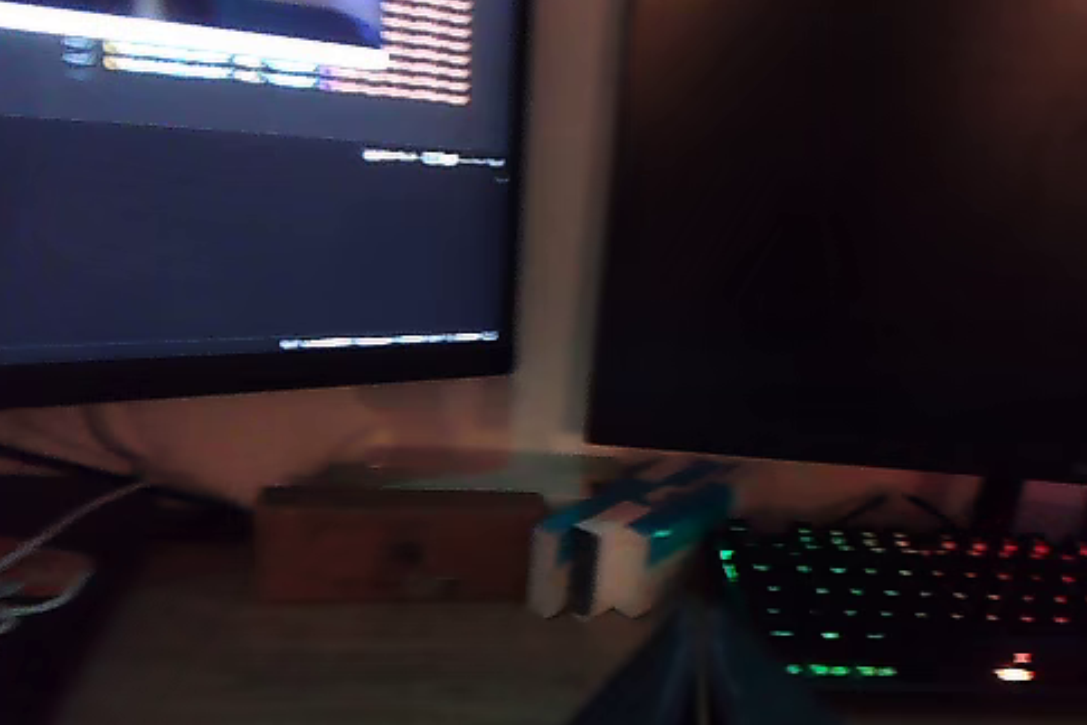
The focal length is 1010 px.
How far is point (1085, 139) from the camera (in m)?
0.46
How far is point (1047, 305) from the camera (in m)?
0.49
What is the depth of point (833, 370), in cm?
49.7
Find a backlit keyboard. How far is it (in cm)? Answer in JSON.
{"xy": [862, 609], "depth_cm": 51.2}
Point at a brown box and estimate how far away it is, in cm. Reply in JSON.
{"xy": [329, 542], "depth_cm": 51.8}
